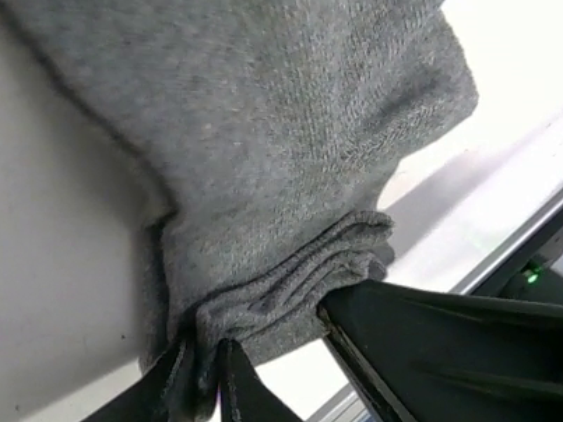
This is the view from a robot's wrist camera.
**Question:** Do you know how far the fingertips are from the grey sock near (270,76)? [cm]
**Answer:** 7.5 centimeters

